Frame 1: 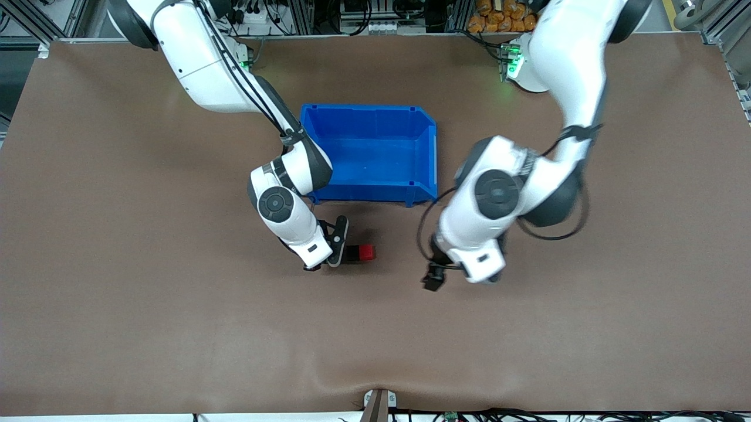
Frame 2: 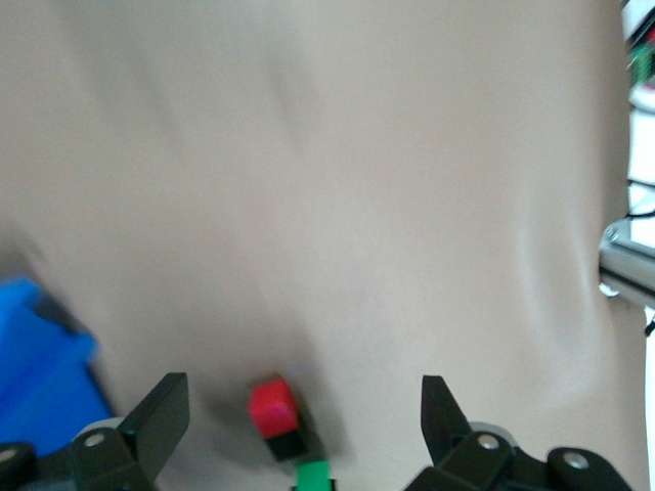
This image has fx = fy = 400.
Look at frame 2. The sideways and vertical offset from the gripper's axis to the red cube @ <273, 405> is 4.4 centimetres left and 10.3 centimetres down.
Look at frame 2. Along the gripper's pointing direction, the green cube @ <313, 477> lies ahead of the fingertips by 24.5 centimetres.
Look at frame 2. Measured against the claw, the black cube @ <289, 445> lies left.
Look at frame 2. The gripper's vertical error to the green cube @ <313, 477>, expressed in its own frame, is 20.6 centimetres down.
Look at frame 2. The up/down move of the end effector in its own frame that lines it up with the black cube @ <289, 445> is 15.8 centimetres down.
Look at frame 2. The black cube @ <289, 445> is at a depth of 40.3 centimetres.
